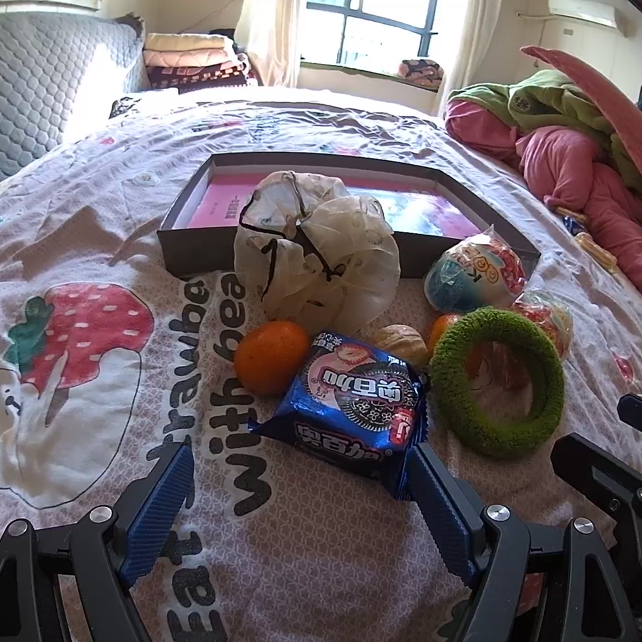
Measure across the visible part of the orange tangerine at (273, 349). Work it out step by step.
True size ≈ 3.8 cm
Endpoints: (248, 390), (291, 321)
Size in the image = √((291 − 248)² + (390 − 321)²) = 81 px
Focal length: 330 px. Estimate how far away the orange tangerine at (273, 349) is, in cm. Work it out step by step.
Distance from the camera = focal length × true size / size in the image = 330 × 3.8 / 81 = 15.5 cm
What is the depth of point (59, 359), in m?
0.148
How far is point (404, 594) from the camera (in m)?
0.100
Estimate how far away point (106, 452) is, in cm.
12.2
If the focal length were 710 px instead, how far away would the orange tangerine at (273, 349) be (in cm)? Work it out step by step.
Distance from the camera = focal length × true size / size in the image = 710 × 3.8 / 81 = 33.3 cm
